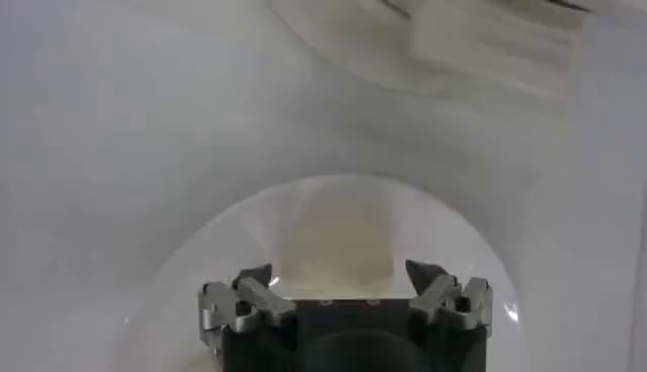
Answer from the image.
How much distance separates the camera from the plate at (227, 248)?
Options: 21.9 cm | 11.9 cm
21.9 cm
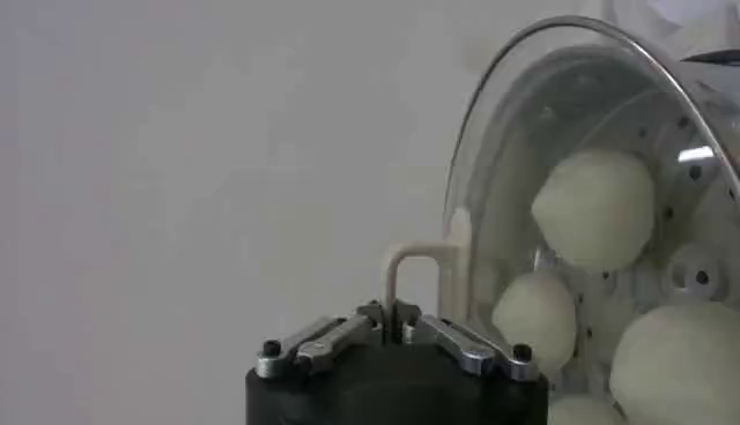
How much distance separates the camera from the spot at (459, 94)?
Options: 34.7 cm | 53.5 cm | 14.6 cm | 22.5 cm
53.5 cm
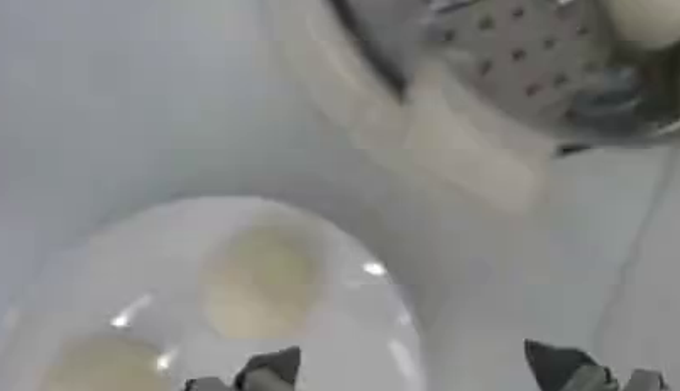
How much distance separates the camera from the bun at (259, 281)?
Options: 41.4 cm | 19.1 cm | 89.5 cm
41.4 cm
